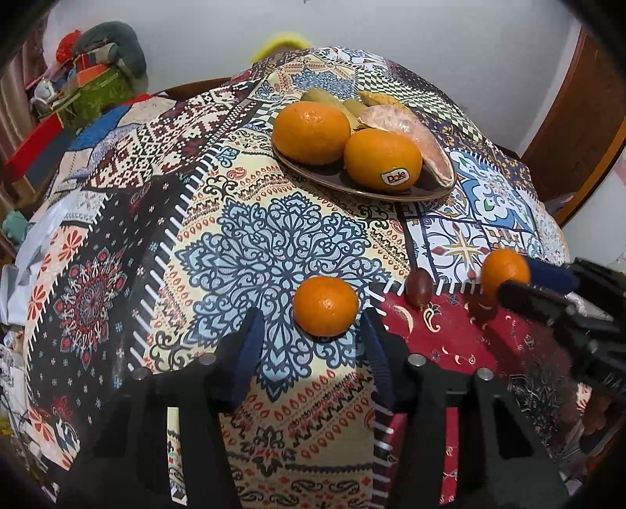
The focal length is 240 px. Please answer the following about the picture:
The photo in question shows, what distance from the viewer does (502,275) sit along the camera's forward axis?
10.9 centimetres

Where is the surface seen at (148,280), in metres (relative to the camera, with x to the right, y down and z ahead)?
(-0.103, 0.017, 0.124)

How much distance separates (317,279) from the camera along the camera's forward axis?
0.12 m

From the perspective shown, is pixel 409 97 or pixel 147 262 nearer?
pixel 147 262

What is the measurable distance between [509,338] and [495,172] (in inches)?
10.17

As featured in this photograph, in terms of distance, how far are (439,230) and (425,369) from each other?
0.468 feet

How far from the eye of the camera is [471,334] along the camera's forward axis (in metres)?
0.13

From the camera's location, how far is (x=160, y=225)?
0.14 m

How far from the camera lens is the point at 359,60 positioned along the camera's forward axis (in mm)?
431

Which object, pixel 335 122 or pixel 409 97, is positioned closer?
pixel 335 122

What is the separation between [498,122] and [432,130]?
6.196 feet

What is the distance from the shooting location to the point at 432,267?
0.539 ft

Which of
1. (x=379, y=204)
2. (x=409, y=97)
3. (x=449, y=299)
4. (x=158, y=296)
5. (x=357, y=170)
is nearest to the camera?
(x=158, y=296)

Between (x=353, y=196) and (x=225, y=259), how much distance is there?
0.12 metres

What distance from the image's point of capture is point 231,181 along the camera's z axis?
17.8 cm

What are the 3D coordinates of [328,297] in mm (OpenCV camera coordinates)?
(7, 22, 115)

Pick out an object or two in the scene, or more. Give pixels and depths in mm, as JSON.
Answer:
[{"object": "busy patchwork cloth", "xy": [273, 243], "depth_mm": 157}]

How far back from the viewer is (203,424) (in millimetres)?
47
